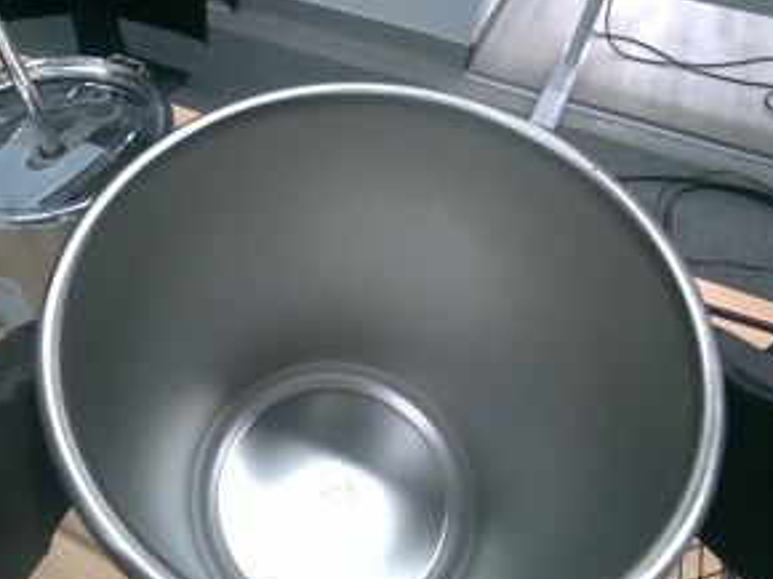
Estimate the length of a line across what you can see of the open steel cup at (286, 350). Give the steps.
Real size ≈ 7.8 cm
Edge pixels: (38, 350), (715, 350)
Size in pixels = 715 - 38 = 677 px
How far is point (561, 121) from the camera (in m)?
1.595
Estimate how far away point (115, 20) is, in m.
1.358
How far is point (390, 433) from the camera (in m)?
0.114
